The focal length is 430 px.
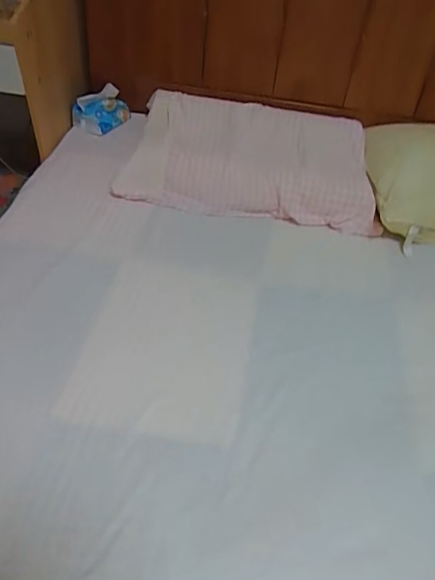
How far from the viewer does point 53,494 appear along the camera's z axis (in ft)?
1.951

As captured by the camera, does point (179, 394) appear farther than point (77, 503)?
Yes

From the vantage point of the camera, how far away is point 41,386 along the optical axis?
70.7 cm

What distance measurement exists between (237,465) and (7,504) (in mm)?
313

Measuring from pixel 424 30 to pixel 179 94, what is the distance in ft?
2.020

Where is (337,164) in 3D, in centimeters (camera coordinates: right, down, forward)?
(27.9, -29.3, 100.8)

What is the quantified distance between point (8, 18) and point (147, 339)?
2.638 ft

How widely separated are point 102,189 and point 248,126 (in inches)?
14.96

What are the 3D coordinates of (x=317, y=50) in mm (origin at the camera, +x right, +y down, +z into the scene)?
(259, -620, 1114)

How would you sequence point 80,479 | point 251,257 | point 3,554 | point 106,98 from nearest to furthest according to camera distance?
point 3,554
point 80,479
point 251,257
point 106,98

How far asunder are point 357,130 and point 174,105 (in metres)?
0.472

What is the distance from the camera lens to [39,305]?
0.825 metres

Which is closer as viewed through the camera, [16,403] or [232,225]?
[16,403]

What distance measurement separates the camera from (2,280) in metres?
0.859

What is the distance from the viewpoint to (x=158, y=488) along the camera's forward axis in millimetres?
604

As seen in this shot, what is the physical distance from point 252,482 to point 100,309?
408 mm

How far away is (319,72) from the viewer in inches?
44.31

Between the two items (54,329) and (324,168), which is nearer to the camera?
(54,329)

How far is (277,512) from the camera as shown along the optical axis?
1.956 feet

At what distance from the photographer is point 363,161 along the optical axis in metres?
1.016

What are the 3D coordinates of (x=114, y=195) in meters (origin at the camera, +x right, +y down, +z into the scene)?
(-0.238, -0.219, 1.002)

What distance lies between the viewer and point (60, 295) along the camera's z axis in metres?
0.844

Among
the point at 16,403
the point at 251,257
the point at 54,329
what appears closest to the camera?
the point at 16,403
